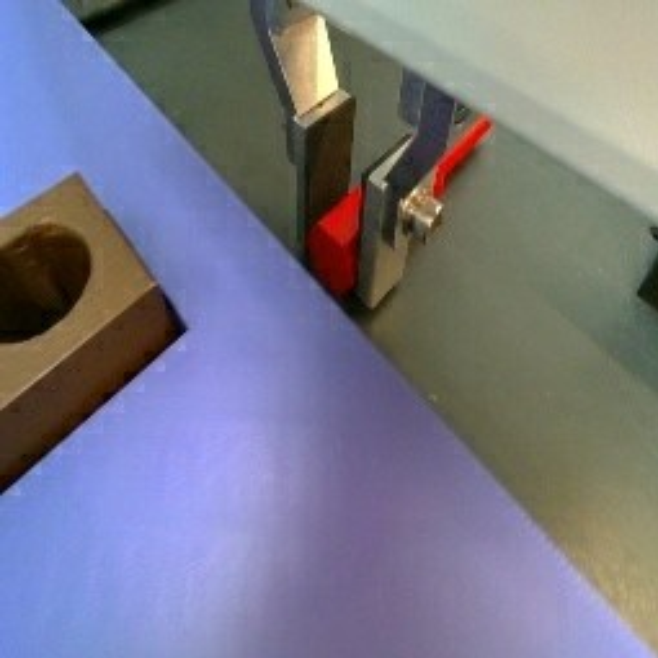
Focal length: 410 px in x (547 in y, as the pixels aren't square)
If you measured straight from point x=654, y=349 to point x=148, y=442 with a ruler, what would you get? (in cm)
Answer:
Estimated: 16.3 cm.
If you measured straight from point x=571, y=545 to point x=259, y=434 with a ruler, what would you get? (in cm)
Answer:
Estimated: 9.7 cm.
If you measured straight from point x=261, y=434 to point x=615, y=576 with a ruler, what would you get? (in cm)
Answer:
Estimated: 10.5 cm.
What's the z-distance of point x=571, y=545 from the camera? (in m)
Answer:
About 0.112 m.
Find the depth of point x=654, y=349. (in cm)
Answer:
Somewhere near 14.3 cm.
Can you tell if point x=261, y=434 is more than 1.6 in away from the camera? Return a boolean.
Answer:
True
